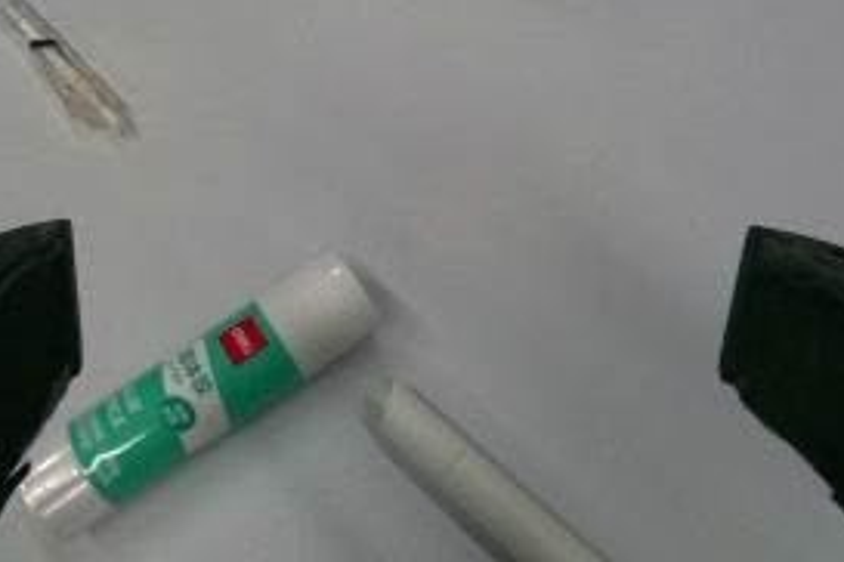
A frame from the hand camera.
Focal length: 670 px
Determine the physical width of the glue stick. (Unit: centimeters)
To fit around the glue stick, the fingers should spread 2.3 centimeters.

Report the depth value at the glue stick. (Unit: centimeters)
From where the picture was taken, the glue stick is about 16.7 centimeters away.

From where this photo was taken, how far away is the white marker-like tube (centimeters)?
The depth of the white marker-like tube is 16.3 centimeters.

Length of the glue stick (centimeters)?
From one end to the other, the glue stick is roughly 9.7 centimeters.

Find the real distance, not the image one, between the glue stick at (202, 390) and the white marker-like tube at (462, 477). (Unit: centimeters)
distance from the glue stick to the white marker-like tube is roughly 6.7 centimeters

